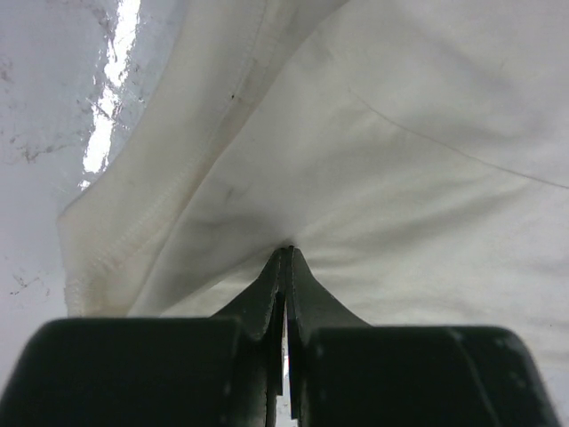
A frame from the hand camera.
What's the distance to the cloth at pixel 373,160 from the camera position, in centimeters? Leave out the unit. 14.1
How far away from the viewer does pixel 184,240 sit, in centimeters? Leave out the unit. 13.8
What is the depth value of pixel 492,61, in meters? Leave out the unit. 0.131
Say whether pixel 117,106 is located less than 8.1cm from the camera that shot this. No
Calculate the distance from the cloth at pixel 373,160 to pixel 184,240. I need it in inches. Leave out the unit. 3.2
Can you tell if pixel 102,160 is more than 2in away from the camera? Yes
